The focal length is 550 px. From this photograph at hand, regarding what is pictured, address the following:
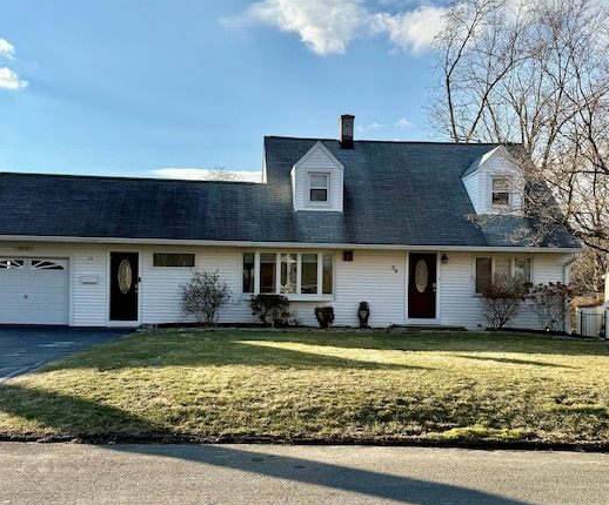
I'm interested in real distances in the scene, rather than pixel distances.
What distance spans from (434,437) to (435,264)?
11612 millimetres

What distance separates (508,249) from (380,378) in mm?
10459

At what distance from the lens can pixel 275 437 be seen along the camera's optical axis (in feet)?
18.8

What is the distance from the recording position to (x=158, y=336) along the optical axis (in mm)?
13232

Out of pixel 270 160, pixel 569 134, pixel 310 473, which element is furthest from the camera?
pixel 270 160

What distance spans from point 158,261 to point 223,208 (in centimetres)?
271

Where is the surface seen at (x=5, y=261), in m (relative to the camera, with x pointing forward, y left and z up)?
(16.15, 8.89, -0.26)

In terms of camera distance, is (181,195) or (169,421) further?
(181,195)

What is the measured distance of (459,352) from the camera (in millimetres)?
11038

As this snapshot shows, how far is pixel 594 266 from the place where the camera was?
29804mm

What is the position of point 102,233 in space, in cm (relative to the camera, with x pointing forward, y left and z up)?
(1586, 586, 56)

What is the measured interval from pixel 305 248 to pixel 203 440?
1120 centimetres

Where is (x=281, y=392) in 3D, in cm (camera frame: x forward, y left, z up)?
(695, 29, -180)

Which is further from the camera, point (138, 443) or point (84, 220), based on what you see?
point (84, 220)

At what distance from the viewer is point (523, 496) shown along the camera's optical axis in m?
4.40

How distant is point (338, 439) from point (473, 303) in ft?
40.1

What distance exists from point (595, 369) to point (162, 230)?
1177cm

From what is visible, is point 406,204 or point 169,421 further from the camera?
point 406,204

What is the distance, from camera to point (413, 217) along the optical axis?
17.6 m

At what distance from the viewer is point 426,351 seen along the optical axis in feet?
36.6

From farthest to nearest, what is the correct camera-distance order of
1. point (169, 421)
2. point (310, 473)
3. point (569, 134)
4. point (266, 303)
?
1. point (266, 303)
2. point (569, 134)
3. point (169, 421)
4. point (310, 473)

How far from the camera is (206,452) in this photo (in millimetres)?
5248

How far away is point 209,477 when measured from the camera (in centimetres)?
459
